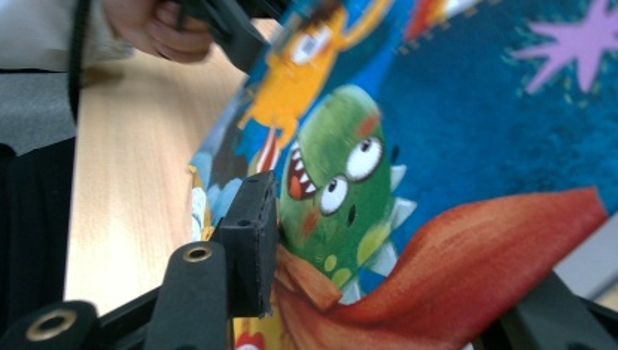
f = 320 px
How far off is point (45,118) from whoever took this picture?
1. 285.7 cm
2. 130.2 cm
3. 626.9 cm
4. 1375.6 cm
2

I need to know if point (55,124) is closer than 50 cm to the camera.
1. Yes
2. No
2

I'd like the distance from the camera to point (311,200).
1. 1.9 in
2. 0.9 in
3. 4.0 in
3

